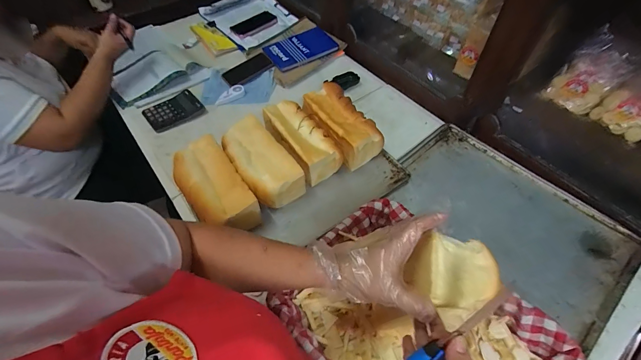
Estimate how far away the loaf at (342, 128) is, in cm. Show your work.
Edge pixels: (322, 83), (377, 155)
Physical size ≈ 22.6 cm
Size in pixels = sqrt((377 - 322)^2 + (155 - 83)^2) = 91 px
Focal length ≈ 310 px
Depth = focal length * physical size / size in pixels = 310 * 22.6 / 91 = 77.0 cm
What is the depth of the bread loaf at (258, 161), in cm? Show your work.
Edge pixels: (235, 124), (293, 201)
Physical size ≈ 21.4 cm
Size in pixels = sqrt((293 - 235)^2 + (201 - 124)^2) = 96 px
Depth = focal length * physical size / size in pixels = 310 * 21.4 / 96 = 69.1 cm
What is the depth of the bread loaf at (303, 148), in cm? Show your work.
Edge pixels: (270, 104), (326, 179)
Physical size ≈ 22.4 cm
Size in pixels = sqrt((326 - 270)^2 + (179 - 104)^2) = 94 px
Depth = focal length * physical size / size in pixels = 310 * 22.4 / 94 = 73.9 cm
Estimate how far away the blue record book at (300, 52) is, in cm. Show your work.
Edge pixels: (271, 60), (332, 37)
Physical size ≈ 21.2 cm
Size in pixels = sqrt((332 - 271)^2 + (60 - 37)^2) = 65 px
Depth = focal length * physical size / size in pixels = 310 * 21.2 / 65 = 101.1 cm
